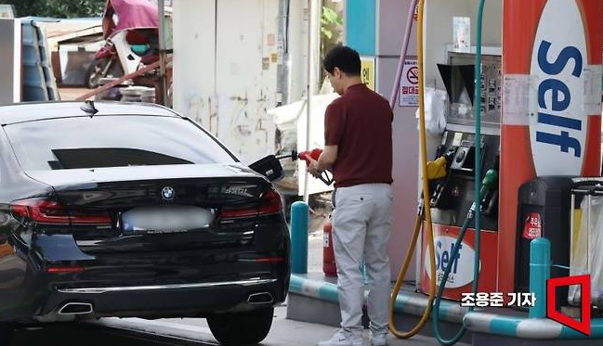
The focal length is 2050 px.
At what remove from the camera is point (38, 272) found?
10.6 metres

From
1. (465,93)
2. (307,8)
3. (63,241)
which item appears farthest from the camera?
(307,8)

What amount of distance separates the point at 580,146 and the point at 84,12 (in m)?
45.1

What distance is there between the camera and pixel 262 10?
24.5 meters

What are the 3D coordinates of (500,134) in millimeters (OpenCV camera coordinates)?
(1197, -235, 12312)

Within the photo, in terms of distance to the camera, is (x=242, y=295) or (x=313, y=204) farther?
(x=313, y=204)

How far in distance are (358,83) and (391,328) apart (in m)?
1.63

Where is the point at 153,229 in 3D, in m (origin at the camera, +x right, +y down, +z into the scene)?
(-0.79, 0.30, 10.95)

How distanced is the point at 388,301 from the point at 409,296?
0.68 meters

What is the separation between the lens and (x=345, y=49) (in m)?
12.4

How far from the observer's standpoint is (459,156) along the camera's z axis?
13008 mm

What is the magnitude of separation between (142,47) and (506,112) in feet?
78.0

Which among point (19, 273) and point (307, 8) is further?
point (307, 8)

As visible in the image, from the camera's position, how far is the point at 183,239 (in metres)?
11.0

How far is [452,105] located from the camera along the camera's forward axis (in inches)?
530

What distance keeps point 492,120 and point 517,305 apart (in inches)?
63.9

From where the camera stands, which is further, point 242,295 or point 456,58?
point 456,58

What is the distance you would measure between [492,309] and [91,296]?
95.4 inches

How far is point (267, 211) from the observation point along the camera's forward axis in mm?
11628

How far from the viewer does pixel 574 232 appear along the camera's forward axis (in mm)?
11255

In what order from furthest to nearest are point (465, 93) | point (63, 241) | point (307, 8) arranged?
1. point (307, 8)
2. point (465, 93)
3. point (63, 241)

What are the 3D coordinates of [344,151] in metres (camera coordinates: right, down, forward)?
(0.25, -0.13, 12.16)

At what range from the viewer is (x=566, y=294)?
11242mm
